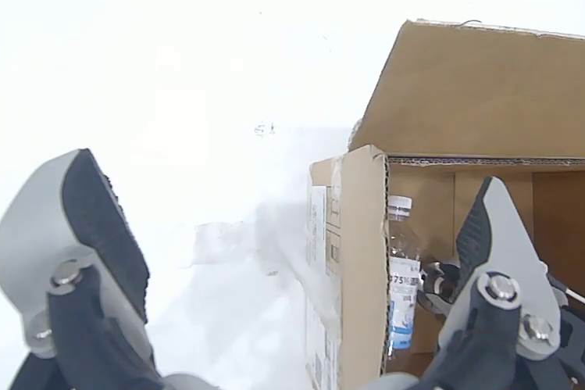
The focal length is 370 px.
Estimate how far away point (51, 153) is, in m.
0.403
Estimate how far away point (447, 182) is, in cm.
46.7
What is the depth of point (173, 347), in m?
0.414
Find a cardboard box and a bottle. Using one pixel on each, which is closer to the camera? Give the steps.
Cardboard box: pixel (577, 123), depth ≈ 26.6 cm
Bottle: pixel (404, 248), depth ≈ 39.8 cm
Comparison: 26.6 < 39.8
Closer: cardboard box
